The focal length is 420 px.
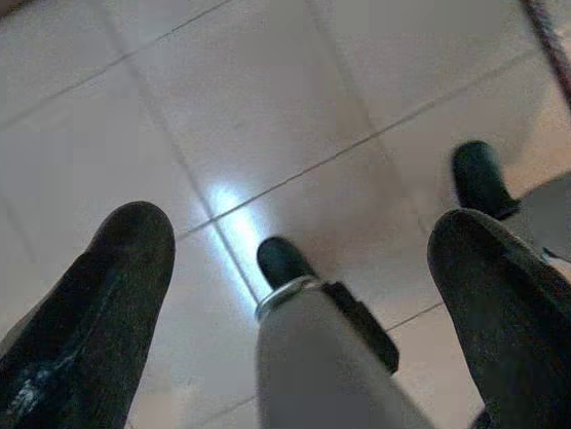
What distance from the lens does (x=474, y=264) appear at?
8.4cm

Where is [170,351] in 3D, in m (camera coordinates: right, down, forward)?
(-0.190, 0.227, 0.679)

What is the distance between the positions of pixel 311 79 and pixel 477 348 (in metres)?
0.604

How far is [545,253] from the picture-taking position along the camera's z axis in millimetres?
454

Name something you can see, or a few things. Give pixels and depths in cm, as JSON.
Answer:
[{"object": "tiled floor", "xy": [250, 91], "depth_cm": 64.1}]

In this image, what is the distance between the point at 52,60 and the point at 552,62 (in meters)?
0.773

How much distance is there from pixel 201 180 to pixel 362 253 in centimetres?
28.1

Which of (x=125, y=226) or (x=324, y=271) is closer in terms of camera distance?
(x=125, y=226)

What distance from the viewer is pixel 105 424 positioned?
0.218ft

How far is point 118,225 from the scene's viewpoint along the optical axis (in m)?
0.087

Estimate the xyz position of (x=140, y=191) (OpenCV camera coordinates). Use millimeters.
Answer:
(-233, -36, 654)

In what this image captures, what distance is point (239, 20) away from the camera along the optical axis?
63.0 centimetres

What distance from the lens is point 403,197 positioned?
25.97 inches

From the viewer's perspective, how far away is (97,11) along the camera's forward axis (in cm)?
62.6

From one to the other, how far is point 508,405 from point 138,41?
0.688 meters

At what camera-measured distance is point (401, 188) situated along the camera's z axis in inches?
25.92
